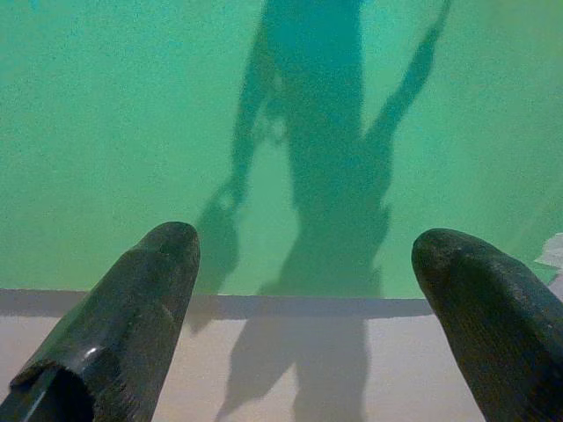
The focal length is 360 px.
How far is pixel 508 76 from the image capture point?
242 mm

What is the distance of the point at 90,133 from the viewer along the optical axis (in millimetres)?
232

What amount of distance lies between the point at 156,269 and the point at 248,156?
18.8cm

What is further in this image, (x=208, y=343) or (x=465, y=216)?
(x=208, y=343)

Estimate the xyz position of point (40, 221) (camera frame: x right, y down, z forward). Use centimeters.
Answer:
(-18.5, 0.8, 26.9)

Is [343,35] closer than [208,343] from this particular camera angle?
Yes

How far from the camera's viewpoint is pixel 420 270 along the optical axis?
0.096 metres

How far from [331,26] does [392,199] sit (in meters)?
0.144

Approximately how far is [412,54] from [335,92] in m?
0.053

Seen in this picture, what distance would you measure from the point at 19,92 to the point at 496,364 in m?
0.267

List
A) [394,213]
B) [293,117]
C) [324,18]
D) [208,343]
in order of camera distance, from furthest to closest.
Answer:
[208,343], [394,213], [293,117], [324,18]

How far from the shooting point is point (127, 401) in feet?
0.202

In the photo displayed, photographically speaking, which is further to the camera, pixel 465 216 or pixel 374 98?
pixel 465 216

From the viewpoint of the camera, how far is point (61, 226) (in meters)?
0.273

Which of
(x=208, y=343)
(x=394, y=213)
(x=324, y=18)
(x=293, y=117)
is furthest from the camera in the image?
(x=208, y=343)

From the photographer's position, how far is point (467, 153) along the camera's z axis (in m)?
0.276

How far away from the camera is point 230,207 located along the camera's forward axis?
0.921ft

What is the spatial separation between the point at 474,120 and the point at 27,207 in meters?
0.335

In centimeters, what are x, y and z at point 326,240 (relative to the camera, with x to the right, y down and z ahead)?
(3.7, 2.6, 31.4)

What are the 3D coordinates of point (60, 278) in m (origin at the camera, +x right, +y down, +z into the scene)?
(-0.194, 0.058, 0.305)

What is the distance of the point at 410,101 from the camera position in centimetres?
24.5

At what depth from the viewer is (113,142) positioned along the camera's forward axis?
9.36 inches

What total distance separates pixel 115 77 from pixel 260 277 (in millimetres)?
202
